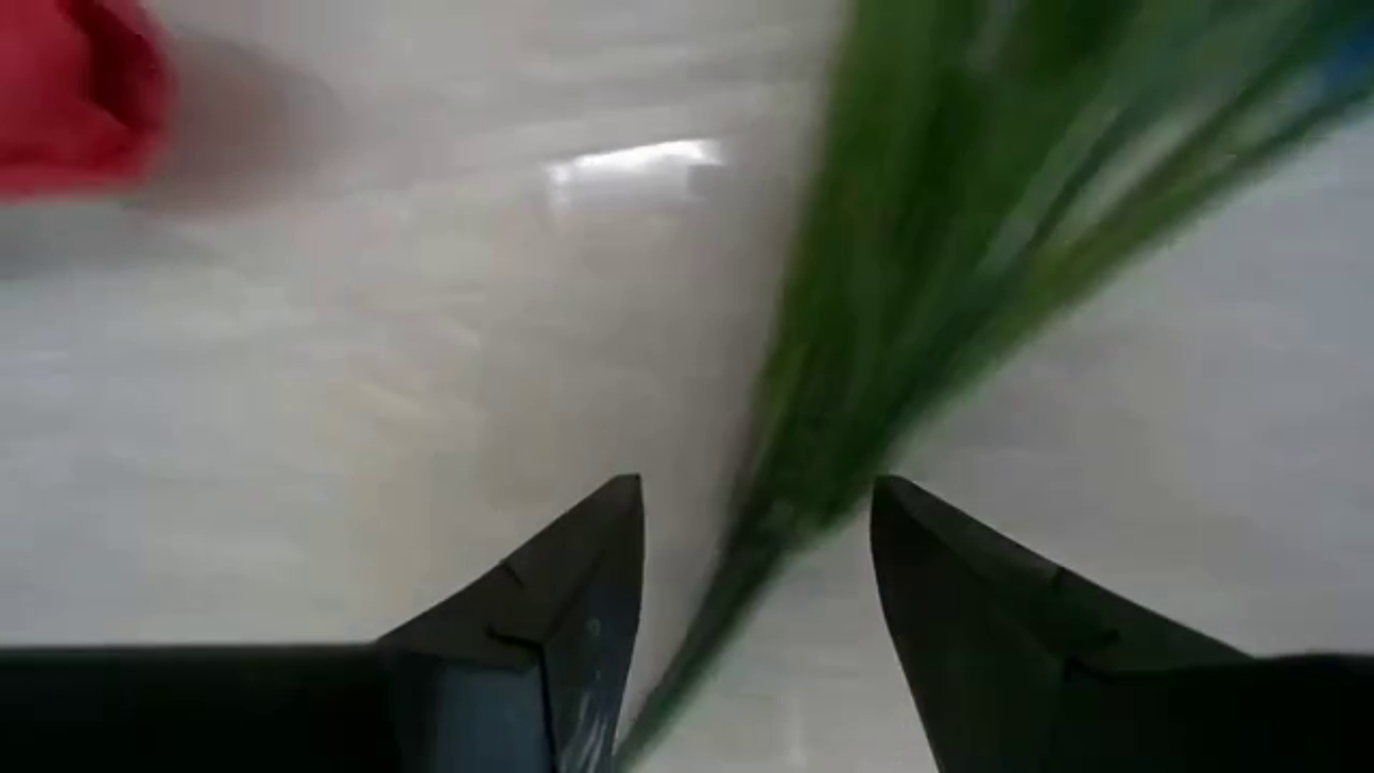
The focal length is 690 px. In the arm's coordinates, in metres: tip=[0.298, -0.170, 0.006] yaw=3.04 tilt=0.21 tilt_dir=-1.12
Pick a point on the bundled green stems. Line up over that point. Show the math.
Bundled green stems: at (861, 409)
Spot straight below the gripper: (765, 486)
Error right in the picture ≈ 0.016 m
Error up in the picture ≈ 0.015 m
Picture right, in the arm's axes = (cos(yaw), sin(yaw)) = (cos(3.04), sin(3.04)) = (-0.995, 0.101)
Picture up, in the arm's axes = (-sin(yaw), cos(yaw)) = (-0.101, -0.995)
Move = error right * picture right + error up * picture up = 0.016 * (-0.995, 0.101) + 0.015 * (-0.101, -0.995) = (-0.017, -0.013) m
New position = tip + move = (0.298, -0.170) + (-0.017, -0.013) = (0.281, -0.183) m
Distance to move = sqrt((-0.017)^2 + (-0.013)^2) = 0.021 m
Already lined up (within 0.02 m)? 0.021 >= 0.02, so no
